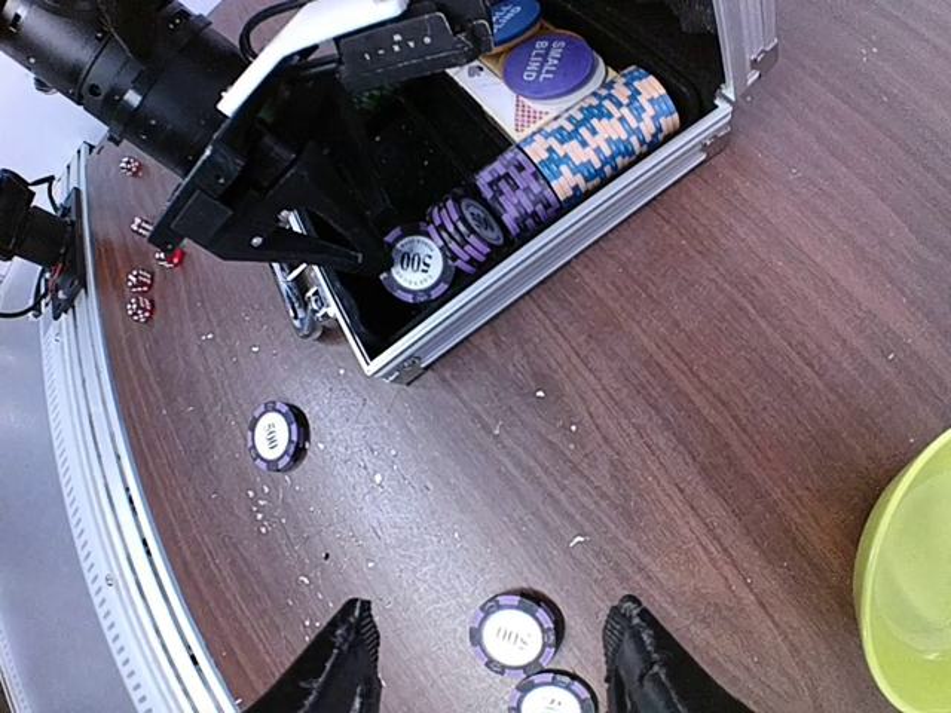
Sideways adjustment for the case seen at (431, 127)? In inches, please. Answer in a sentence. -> The side-to-side move that centers the gripper on the case is 1.2 inches to the left.
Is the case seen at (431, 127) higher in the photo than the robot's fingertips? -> Yes.
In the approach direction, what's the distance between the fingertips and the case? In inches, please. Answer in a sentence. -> Measured along the approach axis, the fingertips are short of the case by 9.1 inches.
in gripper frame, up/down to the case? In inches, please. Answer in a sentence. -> The up/down offset of the case from the tool axis, in the end effector's frame, is 3.9 inches up.
